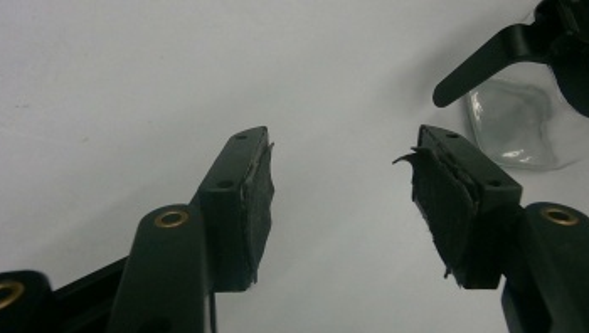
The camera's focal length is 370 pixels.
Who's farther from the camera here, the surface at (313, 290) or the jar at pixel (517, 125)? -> It's the jar at pixel (517, 125).
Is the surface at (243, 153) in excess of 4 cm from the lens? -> Yep
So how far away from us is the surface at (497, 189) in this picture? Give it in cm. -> Somewhere near 7.2 cm.
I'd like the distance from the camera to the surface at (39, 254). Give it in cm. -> Estimated at 15.6 cm.
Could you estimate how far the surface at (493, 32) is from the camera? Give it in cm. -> About 27.1 cm.
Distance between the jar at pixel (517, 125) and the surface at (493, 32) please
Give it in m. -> About 0.082 m.
